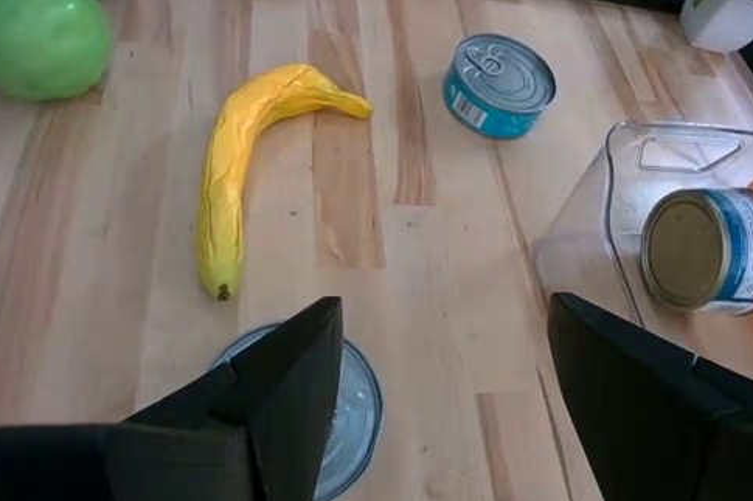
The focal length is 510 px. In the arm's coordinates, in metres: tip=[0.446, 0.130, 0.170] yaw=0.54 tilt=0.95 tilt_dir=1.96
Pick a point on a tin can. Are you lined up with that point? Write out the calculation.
Tin can: pixel (356, 424)
Spot straight below the gripper: (368, 449)
Error right in the image ≈ -0.006 m
Error up in the image ≈ 0.011 m
Image right, in the arm's axes = (cos(yaw), sin(yaw)) = (cos(0.54), sin(0.54)) = (0.858, 0.514)
Image up, in the arm's axes = (-sin(yaw), cos(yaw)) = (-0.514, 0.858)
Move = error right × image right + error up × image up = -0.006 × (0.858, 0.514) + 0.011 × (-0.514, 0.858) = (-0.011, 0.006) m
New position = tip + move = (0.446, 0.130) + (-0.011, 0.006) = (0.435, 0.136) m
Distance to move = √((-0.011)² + 0.006²) = 0.013 m
Lined up (within 0.02 m)? 0.013 < 0.02, so yes
